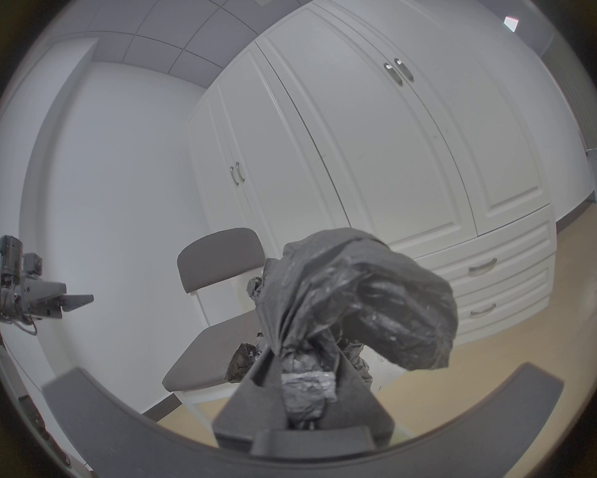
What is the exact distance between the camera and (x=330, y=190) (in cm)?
55.9

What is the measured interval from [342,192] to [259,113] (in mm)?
535

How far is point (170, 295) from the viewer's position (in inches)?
31.57

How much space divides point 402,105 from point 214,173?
94.9cm

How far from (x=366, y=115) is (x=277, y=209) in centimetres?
49.1

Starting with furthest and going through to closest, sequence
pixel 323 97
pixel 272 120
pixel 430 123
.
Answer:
pixel 272 120 > pixel 323 97 > pixel 430 123

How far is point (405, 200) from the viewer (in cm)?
44.9

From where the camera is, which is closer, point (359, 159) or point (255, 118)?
point (359, 159)

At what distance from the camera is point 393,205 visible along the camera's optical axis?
0.471 metres

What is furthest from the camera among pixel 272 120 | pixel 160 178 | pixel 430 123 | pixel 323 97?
pixel 160 178

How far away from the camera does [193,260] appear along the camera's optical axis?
61.9 centimetres

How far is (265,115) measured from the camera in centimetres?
61.3

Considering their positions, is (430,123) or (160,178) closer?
(430,123)

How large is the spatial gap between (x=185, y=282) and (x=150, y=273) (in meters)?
0.428

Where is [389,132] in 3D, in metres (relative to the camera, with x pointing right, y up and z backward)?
(0.289, 0.341, -0.422)

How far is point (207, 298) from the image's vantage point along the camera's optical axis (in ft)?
3.254

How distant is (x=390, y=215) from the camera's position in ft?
1.581

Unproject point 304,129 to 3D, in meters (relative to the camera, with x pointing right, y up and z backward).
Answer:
(0.023, 0.416, -0.551)

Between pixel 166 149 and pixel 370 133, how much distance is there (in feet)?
4.028

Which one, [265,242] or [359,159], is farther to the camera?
[265,242]

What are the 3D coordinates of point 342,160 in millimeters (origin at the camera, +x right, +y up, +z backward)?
(152, 270, -515)

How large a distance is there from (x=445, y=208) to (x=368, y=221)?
25.3 cm

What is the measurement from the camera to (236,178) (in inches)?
29.75
